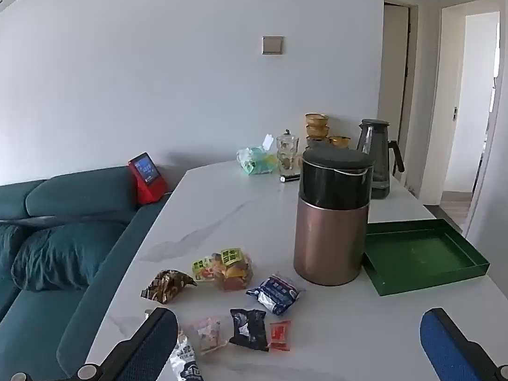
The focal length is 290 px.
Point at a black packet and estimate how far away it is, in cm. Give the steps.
Position in the image: (249, 329)
Opposite edges: (233, 329), (266, 330)
Apparent size = √((266 - 233)² + (330 - 329)²) = 33 px
Real size ≈ 5.3 cm
Depth = focal length × real size / apparent size = 290 × 5.3 / 33 = 46.6 cm
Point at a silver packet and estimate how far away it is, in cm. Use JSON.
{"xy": [191, 368], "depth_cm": 34.9}
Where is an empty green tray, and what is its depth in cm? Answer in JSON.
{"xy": [424, 256], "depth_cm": 64.1}
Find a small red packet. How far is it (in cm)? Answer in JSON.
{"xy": [280, 335], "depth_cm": 42.8}
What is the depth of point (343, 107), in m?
1.186
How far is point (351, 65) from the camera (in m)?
1.089
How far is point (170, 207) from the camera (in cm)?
81.4
